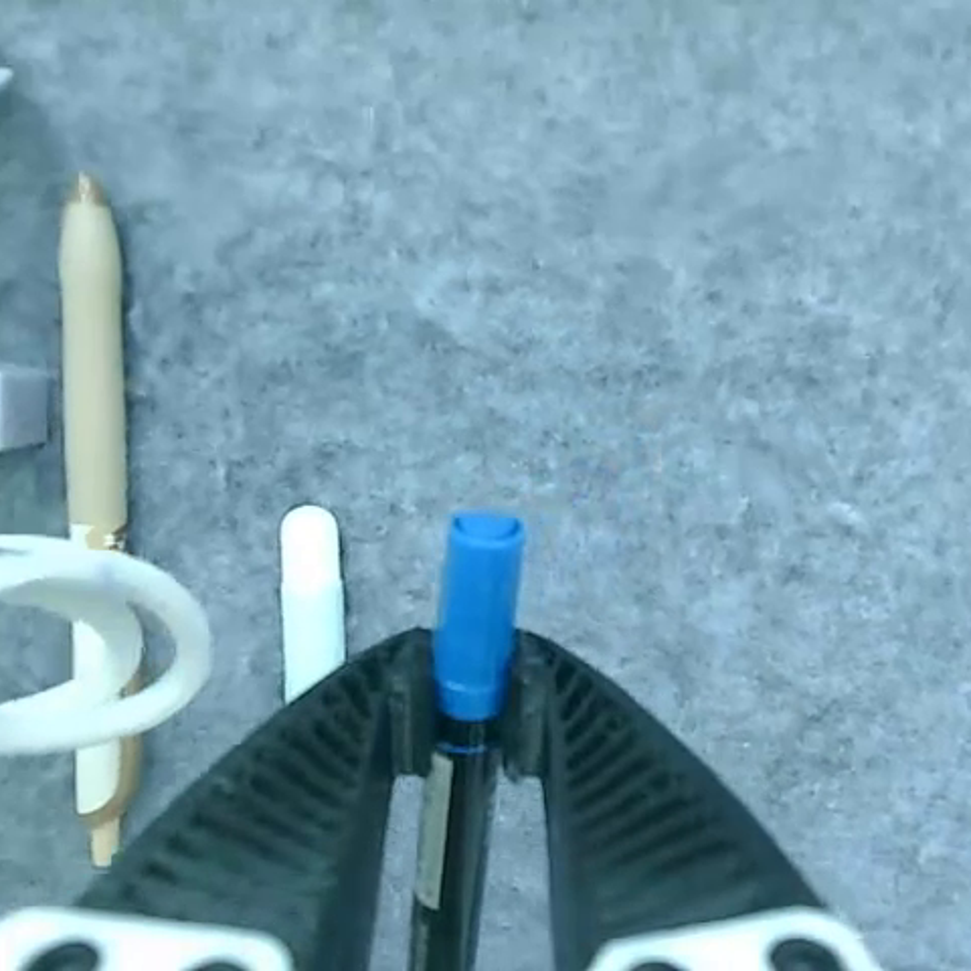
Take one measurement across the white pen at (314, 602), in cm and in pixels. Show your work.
Real span ≈ 1.2 cm
Edge pixels: (282, 604), (345, 601)
Span in the image = sqrt((345 - 282)^2 + (604 - 601)^2) = 63 px
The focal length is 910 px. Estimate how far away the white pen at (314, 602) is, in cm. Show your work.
Distance from the camera = focal length * real span / span in the image = 910 * 1.2 / 63 = 17.3 cm
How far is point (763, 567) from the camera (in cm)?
17.6
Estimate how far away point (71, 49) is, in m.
0.179
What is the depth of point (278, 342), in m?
0.182
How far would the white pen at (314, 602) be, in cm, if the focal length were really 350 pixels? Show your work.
Distance from the camera = focal length * real span / span in the image = 350 * 1.2 / 63 = 6.7 cm
